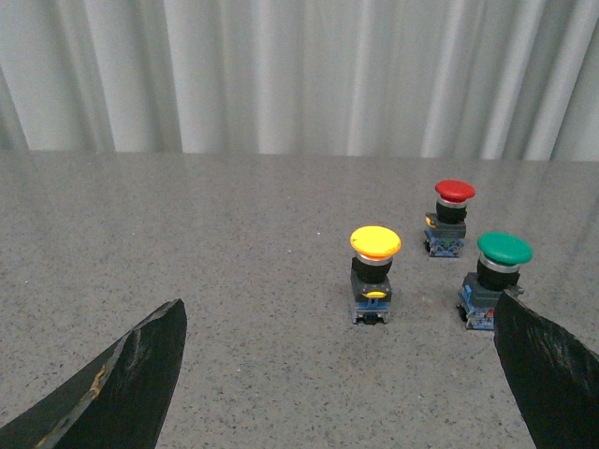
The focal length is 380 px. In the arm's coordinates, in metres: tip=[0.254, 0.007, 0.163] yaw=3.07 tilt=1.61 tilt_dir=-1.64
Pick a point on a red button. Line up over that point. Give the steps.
Red button: pixel (454, 191)
Where the gripper would land: below the image
Gap right in the image ≈ 0.145 m
Gap up in the image ≈ 0.260 m
Image right, in the arm's axes = (cos(yaw), sin(yaw)) = (cos(3.07), sin(3.07)) = (-0.997, 0.072)
Image up, in the arm's axes = (-sin(yaw), cos(yaw)) = (-0.072, -0.997)
Move = gap right × image right + gap up × image up = 0.145 × (-0.997, 0.072) + 0.260 × (-0.072, -0.997) = (-0.163, -0.249) m
New position = tip + move = (0.254, 0.007) + (-0.163, -0.249) = (0.091, -0.242) m
Distance to move = √((-0.163)² + (-0.249)²) = 0.298 m
Lined up before the move (within 0.02 m)? 0.298 ≥ 0.02, so no
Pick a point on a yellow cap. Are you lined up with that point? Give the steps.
Yellow cap: pixel (375, 242)
Where the gripper would land: below the image
Gap right in the image ≈ 0.050 m
Gap up in the image ≈ 0.166 m
Image right, in the arm's axes = (cos(yaw), sin(yaw)) = (cos(3.07), sin(3.07)) = (-0.997, 0.072)
Image up, in the arm's axes = (-sin(yaw), cos(yaw)) = (-0.072, -0.997)
Move = gap right × image right + gap up × image up = 0.050 × (-0.997, 0.072) + 0.166 × (-0.072, -0.997) = (-0.062, -0.162) m
New position = tip + move = (0.254, 0.007) + (-0.062, -0.162) = (0.192, -0.155) m
Distance to move = √((-0.062)² + (-0.162)²) = 0.173 m
Lined up (within 0.02 m)? 0.173 ≥ 0.02, so no
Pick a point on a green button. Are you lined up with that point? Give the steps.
Green button: pixel (504, 248)
Where the gripper would land: below the image
Gap right in the image ≈ 0.141 m
Gap up in the image ≈ 0.153 m
Image right, in the arm's axes = (cos(yaw), sin(yaw)) = (cos(3.07), sin(3.07)) = (-0.997, 0.072)
Image up, in the arm's axes = (-sin(yaw), cos(yaw)) = (-0.072, -0.997)
Move = gap right × image right + gap up × image up = 0.141 × (-0.997, 0.072) + 0.153 × (-0.072, -0.997) = (-0.152, -0.142) m
New position = tip + move = (0.254, 0.007) + (-0.152, -0.142) = (0.102, -0.135) m
Distance to move = √((-0.152)² + (-0.142)²) = 0.208 m
Lined up (within 0.02 m)? 0.208 ≥ 0.02, so no
